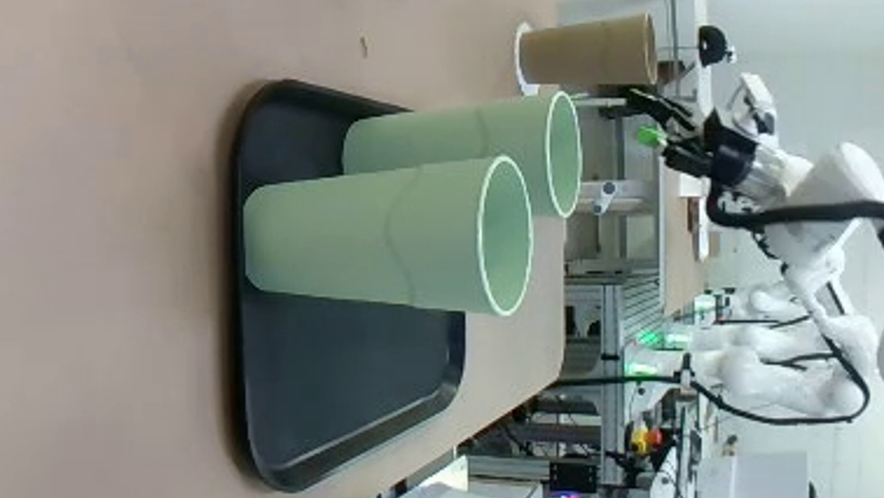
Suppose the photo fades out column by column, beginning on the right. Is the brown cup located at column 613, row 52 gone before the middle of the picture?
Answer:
yes
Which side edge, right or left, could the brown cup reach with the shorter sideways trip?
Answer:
right
